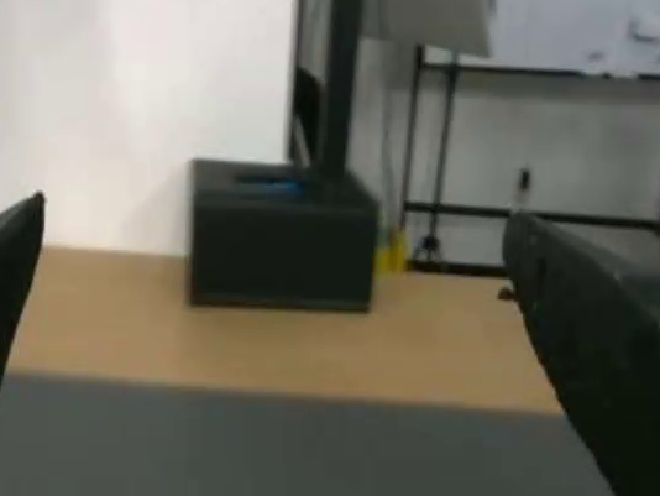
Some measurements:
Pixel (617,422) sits 10.1cm from the camera.
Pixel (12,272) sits 10.6cm from the camera.
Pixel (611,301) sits 10.2cm from the camera.
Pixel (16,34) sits 65.1cm from the camera.
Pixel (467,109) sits 321.6cm from the camera.
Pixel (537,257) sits 11.9cm from the camera.
